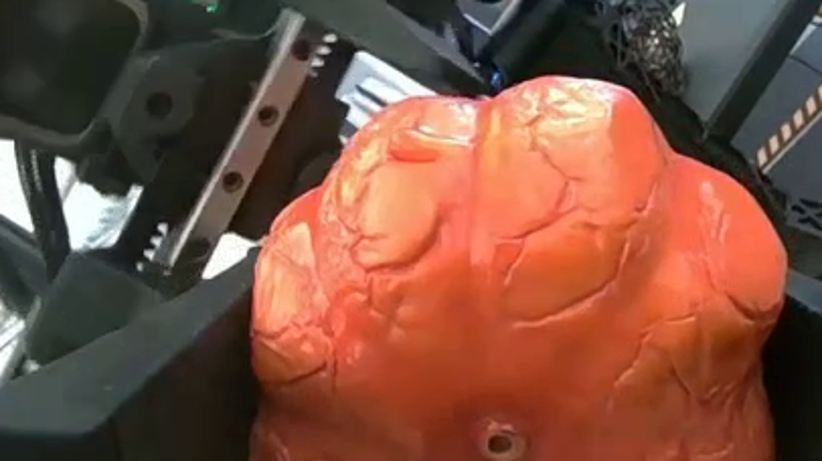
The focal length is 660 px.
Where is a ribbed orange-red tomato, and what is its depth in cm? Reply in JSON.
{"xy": [521, 282], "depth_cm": 7.4}
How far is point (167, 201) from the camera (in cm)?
16.9
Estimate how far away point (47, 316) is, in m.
0.152
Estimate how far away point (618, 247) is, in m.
0.074
